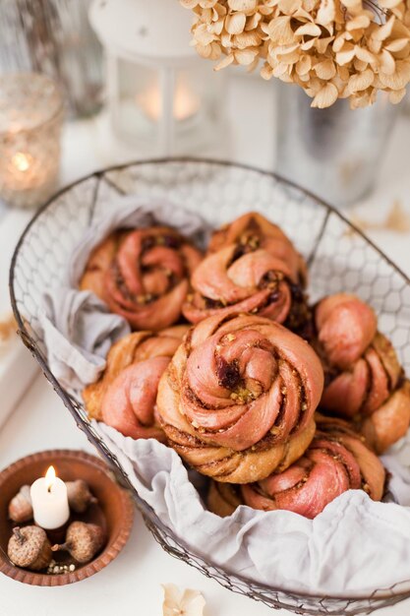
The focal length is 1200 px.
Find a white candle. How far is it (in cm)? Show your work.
Location: (50, 501)
Endpoints: (48, 468), (52, 528)
Apparent size = √((52 − 48)² + (528 − 468)²) = 60 px
True size ≈ 3.7 cm
Depth = focal length × true size / apparent size = 1200 × 3.7 / 60 = 74.0 cm
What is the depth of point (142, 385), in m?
0.739
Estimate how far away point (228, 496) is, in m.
0.748
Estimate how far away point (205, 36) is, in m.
0.687
